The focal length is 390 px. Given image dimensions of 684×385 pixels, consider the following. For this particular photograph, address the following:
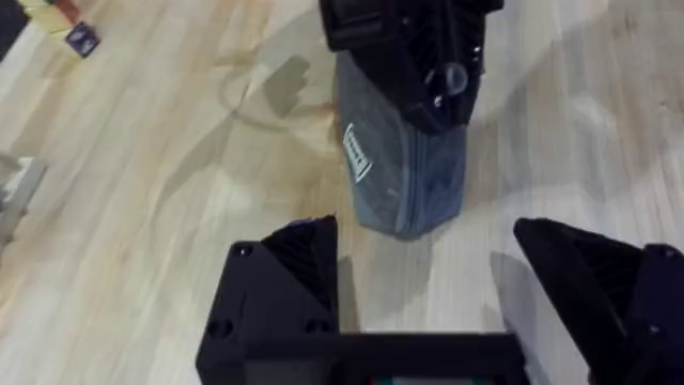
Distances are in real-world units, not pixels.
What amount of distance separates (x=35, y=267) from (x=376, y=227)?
280 millimetres

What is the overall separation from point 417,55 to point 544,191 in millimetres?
179

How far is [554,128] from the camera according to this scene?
0.303 metres

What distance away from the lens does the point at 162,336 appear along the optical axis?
0.277 meters

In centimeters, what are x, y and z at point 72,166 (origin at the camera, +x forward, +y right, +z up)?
(36.2, -24.8, 2.8)

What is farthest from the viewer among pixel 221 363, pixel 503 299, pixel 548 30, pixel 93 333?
pixel 548 30

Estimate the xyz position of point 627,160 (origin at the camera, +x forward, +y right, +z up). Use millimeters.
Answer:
(283, 210, 26)

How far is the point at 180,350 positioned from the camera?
271mm

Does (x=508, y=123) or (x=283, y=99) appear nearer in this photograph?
(x=508, y=123)

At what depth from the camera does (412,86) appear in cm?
16.0

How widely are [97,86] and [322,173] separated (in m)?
0.272

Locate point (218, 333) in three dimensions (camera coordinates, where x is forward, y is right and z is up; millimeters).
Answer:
(124, -38, -43)

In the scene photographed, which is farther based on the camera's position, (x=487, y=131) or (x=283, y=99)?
(x=283, y=99)

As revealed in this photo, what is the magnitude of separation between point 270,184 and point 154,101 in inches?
6.45

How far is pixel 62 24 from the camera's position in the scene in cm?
40.3

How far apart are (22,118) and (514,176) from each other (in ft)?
1.559

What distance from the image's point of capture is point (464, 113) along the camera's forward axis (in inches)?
7.07

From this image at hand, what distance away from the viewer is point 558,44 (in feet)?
1.111

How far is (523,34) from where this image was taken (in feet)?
1.147

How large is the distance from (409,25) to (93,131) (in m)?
0.351

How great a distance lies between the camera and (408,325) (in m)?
0.256

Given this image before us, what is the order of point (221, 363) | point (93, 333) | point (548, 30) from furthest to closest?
1. point (548, 30)
2. point (93, 333)
3. point (221, 363)

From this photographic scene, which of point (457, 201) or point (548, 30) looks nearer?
point (457, 201)
